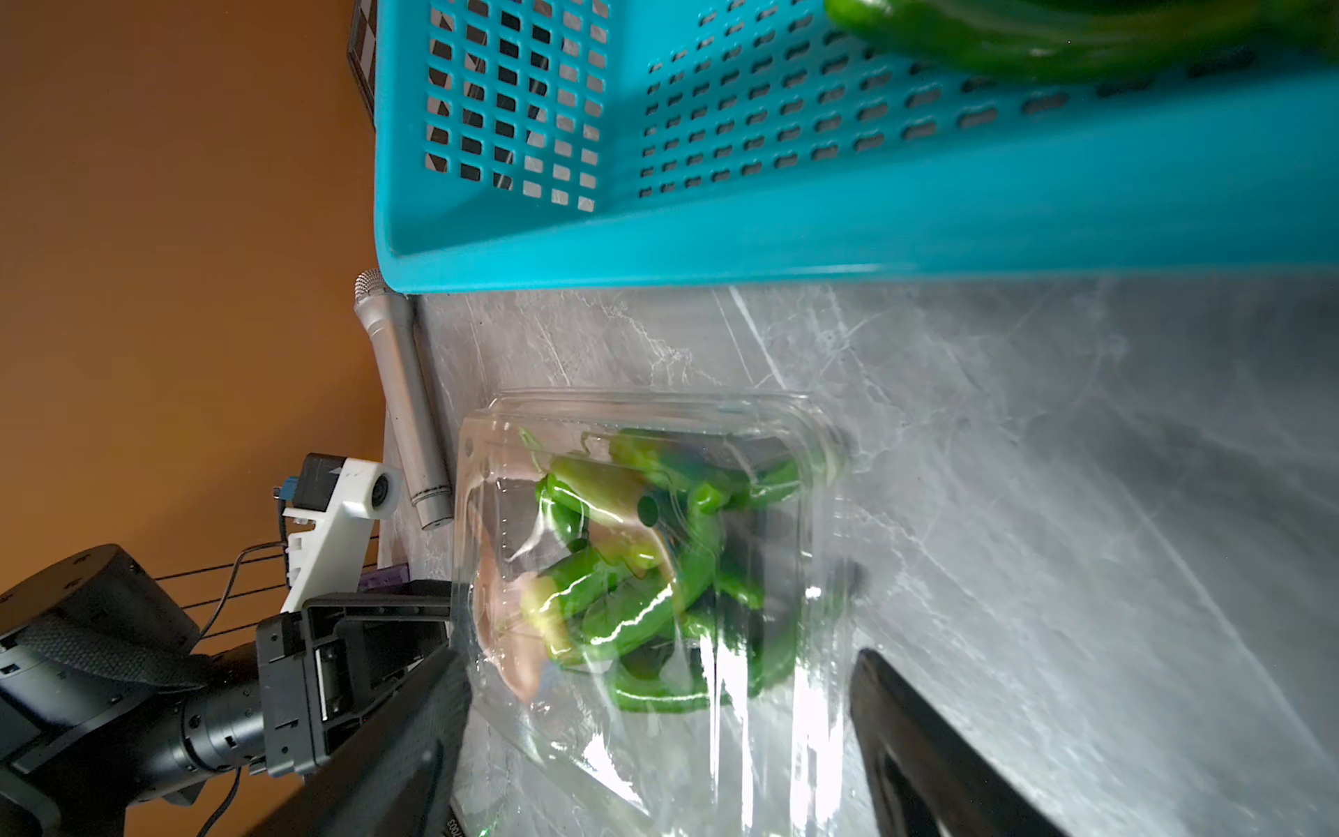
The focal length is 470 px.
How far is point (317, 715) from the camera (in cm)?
21.1
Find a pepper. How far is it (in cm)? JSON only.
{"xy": [1048, 42], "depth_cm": 11.3}
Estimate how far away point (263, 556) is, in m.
0.501
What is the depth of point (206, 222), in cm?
42.7
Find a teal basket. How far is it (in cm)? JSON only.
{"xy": [621, 144], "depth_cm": 23.6}
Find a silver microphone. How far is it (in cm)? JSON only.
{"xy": [383, 309], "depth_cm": 42.4}
